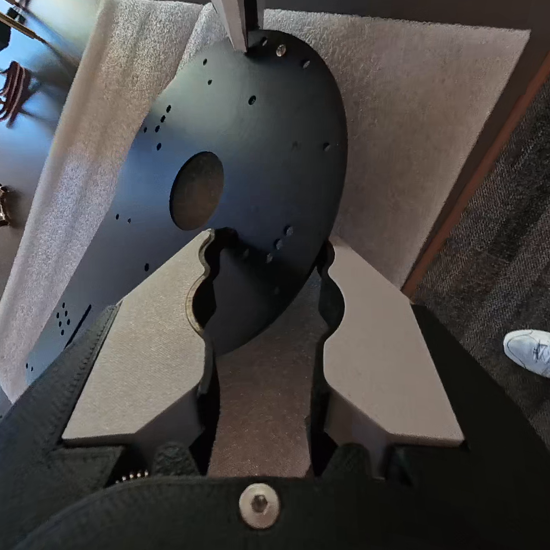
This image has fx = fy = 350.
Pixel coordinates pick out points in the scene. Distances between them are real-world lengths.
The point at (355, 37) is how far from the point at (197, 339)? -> The segment joining the point at (197, 339) and the point at (355, 37) has a length of 5.9 inches.
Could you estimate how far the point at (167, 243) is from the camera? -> The camera is separated from the point at (167, 243) by 7.1 inches.
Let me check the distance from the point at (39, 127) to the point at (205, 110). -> The vector from the point at (39, 127) to the point at (205, 110) has a length of 8.3 inches.
